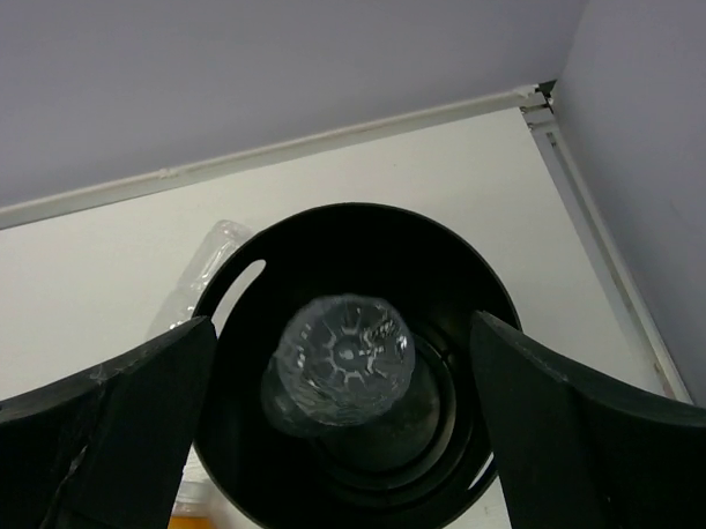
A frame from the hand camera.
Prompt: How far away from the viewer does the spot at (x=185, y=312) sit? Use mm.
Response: The camera sees the spot at (x=185, y=312) at a depth of 543 millimetres.

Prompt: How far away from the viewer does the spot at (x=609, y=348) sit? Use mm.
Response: The camera sees the spot at (x=609, y=348) at a depth of 480 millimetres.

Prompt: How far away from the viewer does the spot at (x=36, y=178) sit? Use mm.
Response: The camera sees the spot at (x=36, y=178) at a depth of 596 millimetres.

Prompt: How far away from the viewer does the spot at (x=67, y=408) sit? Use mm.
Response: The camera sees the spot at (x=67, y=408) at a depth of 78 millimetres.

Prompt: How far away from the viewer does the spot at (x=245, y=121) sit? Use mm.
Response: The camera sees the spot at (x=245, y=121) at a depth of 587 millimetres.

